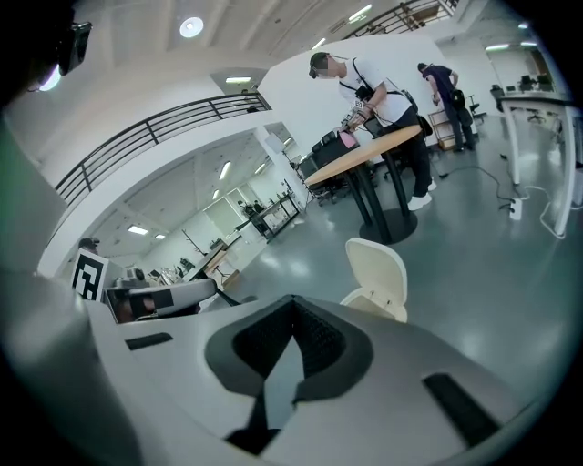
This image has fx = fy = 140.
In this image, the spot at pixel (x=251, y=177) is behind the spot at pixel (x=197, y=166) by roughly 230 centimetres.
When the spot at pixel (x=215, y=261) and the spot at pixel (x=165, y=255) are compared by distance to the camera, the closer is the spot at pixel (x=215, y=261).
The scene depth at the spot at pixel (x=245, y=278) is 211 centimetres.
The 3D distance between the spot at pixel (x=197, y=166) and the spot at pixel (x=272, y=261) comes to 303 centimetres.
The spot at pixel (x=267, y=112) lies at roughly 284 centimetres from the camera.
The estimated depth of the spot at pixel (x=272, y=261) from the camera is 201 centimetres.
